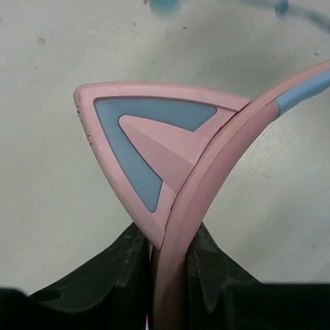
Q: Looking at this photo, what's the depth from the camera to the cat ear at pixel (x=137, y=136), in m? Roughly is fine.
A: around 0.11 metres
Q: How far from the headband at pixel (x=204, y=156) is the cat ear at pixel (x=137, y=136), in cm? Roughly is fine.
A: around 2 centimetres
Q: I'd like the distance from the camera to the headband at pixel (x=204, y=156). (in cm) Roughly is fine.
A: around 11 centimetres
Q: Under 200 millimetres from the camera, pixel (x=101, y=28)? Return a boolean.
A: false
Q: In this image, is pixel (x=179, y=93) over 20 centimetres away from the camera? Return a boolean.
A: false
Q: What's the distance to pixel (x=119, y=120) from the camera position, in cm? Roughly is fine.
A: around 11 centimetres
